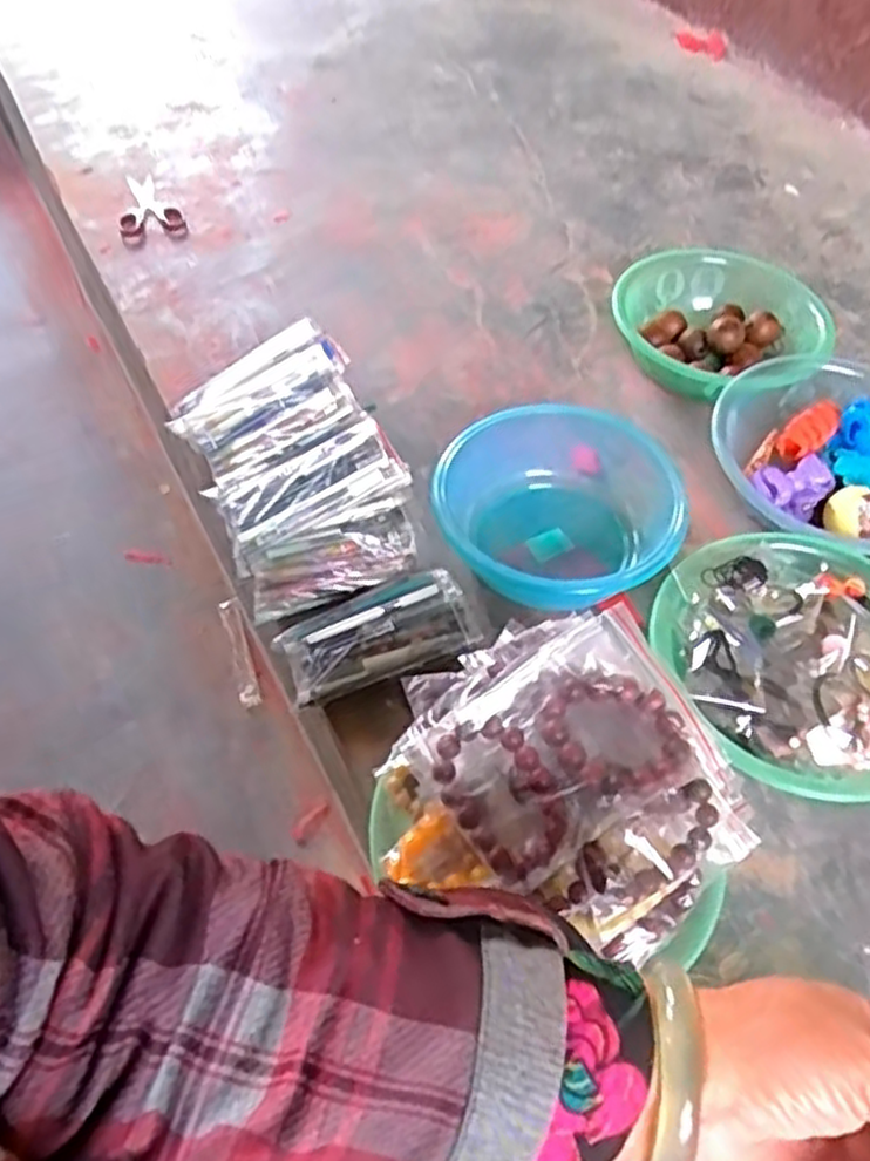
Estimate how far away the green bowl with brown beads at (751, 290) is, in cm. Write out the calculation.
Edges: (615, 325), (834, 325)
True size across the line of sight ~ 24.7 cm
Apparent size = 834 - 615 = 219 px
Focal length ~ 850 px
Depth = focal length * true size / apparent size = 850 * 24.7 / 219 = 95.9 cm
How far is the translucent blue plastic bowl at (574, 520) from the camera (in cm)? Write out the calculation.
Edges: (430, 504), (688, 504)
True size across the line of sight ~ 23.9 cm
Apparent size = 688 - 430 = 258 px
Depth = focal length * true size / apparent size = 850 * 23.9 / 258 = 78.7 cm
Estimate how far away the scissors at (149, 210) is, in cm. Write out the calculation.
Edges: (118, 224), (187, 224)
True size across the line of sight ~ 9.0 cm
Apparent size = 187 - 118 = 69 px
Depth = focal length * true size / apparent size = 850 * 9.0 / 69 = 110.9 cm
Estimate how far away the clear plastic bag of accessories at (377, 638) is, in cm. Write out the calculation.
Edges: (289, 669), (469, 601)
True size across the line of sight ~ 16.3 cm
Apparent size = sqrt((469 - 289)**2 + (669 - 601)**2) = 192 px
Depth = focal length * true size / apparent size = 850 * 16.3 / 192 = 72.2 cm
